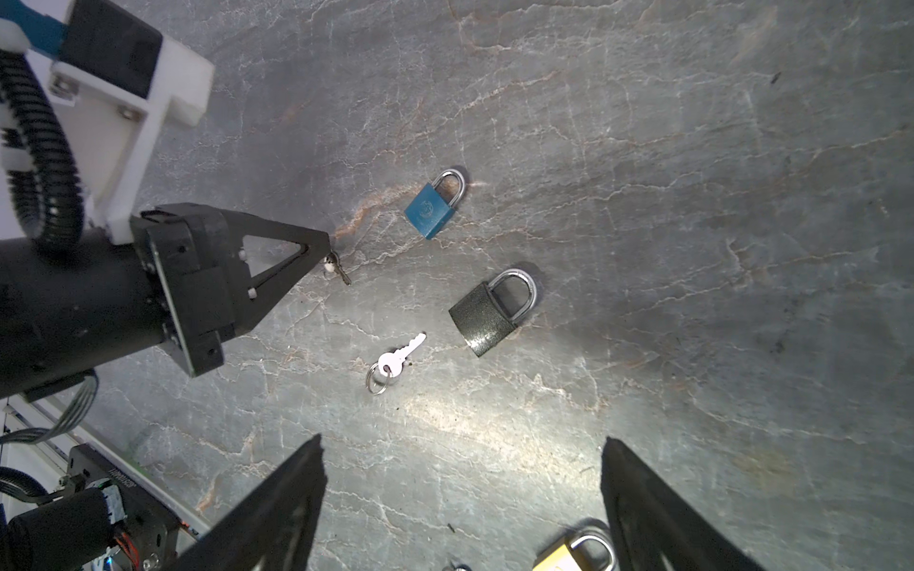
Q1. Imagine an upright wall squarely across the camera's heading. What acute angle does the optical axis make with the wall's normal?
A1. 67°

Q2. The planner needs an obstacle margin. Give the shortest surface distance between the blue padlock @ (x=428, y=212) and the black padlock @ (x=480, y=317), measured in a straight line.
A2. 4.3 centimetres

